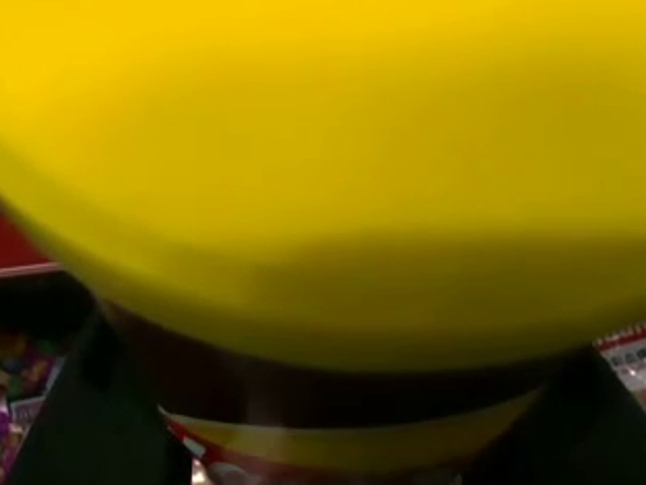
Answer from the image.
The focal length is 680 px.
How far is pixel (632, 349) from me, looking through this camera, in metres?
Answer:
0.723
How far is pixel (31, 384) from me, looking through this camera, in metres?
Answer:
0.787
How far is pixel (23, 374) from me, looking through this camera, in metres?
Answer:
0.797
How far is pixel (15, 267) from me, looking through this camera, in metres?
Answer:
0.394
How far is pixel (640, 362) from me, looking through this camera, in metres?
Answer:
0.720
